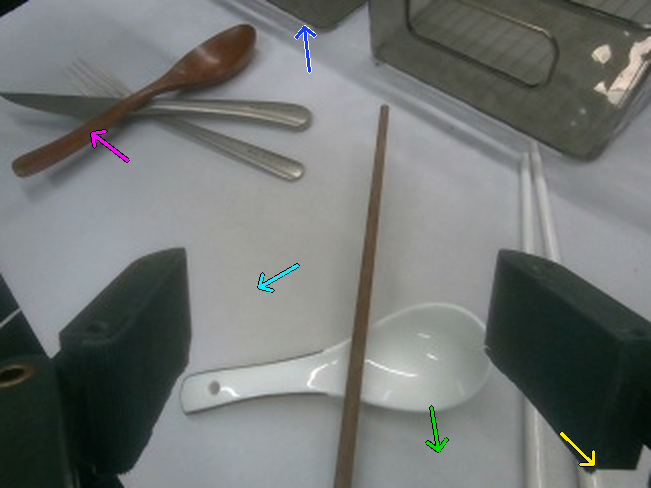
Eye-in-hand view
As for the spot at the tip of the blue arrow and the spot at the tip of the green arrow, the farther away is the spot at the tip of the blue arrow.
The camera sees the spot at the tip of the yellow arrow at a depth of 73 mm.
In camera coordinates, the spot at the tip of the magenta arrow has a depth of 277 mm.
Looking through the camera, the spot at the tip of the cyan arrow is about 223 mm away.
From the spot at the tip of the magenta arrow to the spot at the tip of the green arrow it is 268 mm.
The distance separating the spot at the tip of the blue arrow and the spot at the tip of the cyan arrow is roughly 203 mm.
